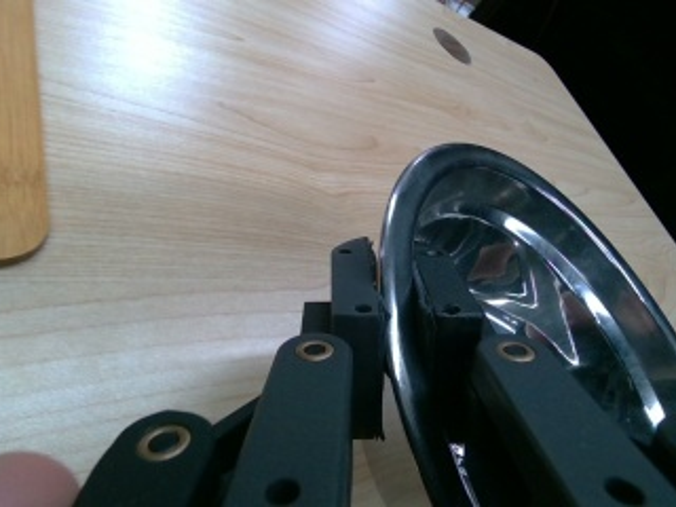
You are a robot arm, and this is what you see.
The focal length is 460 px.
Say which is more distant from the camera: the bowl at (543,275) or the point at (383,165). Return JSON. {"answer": "point at (383,165)"}
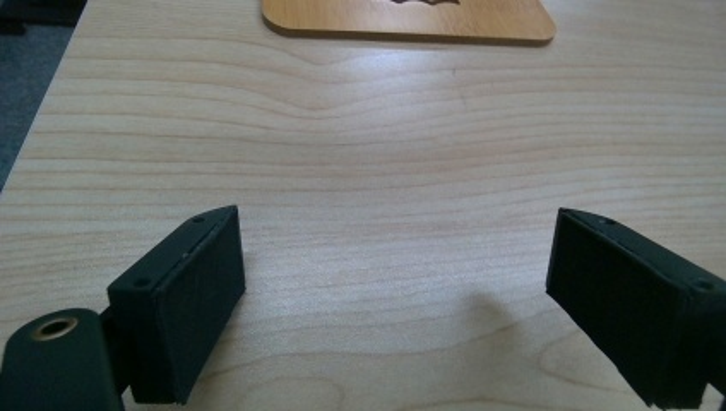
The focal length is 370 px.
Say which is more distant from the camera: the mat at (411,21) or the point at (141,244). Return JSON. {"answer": "mat at (411,21)"}
